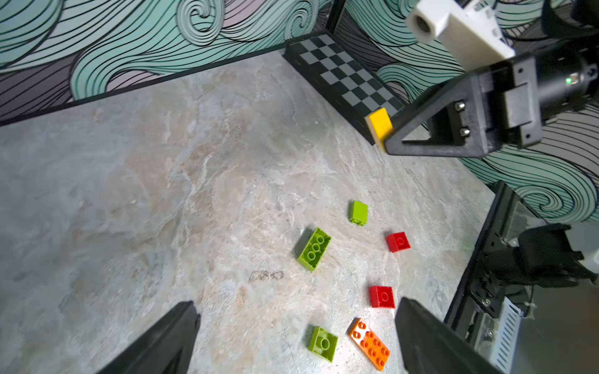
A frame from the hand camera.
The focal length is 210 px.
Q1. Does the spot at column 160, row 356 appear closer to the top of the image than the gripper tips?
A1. no

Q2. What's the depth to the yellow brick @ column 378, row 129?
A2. approximately 22.4cm

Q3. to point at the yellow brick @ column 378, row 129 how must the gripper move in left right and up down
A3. right 8.9cm; up 4.1cm

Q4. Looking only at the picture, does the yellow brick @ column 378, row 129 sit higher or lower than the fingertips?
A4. higher

